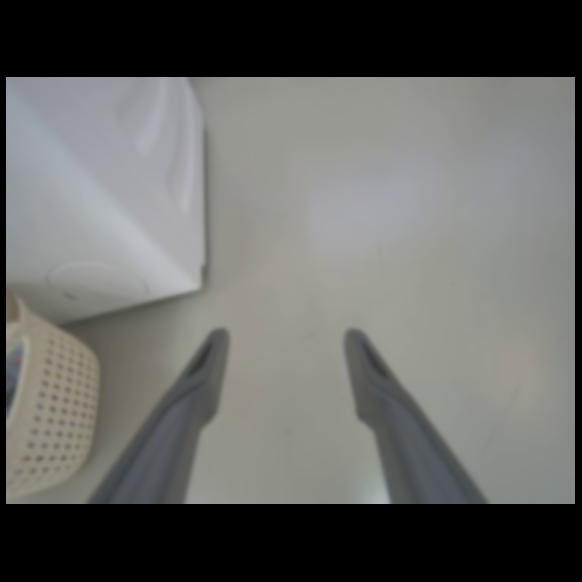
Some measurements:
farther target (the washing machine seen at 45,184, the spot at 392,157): the spot at 392,157
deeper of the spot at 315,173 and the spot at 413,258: the spot at 315,173
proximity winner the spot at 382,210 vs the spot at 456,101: the spot at 382,210
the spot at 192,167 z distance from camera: 44.1 cm
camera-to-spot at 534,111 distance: 42.3 cm
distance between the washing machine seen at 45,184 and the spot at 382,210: 36.2 cm
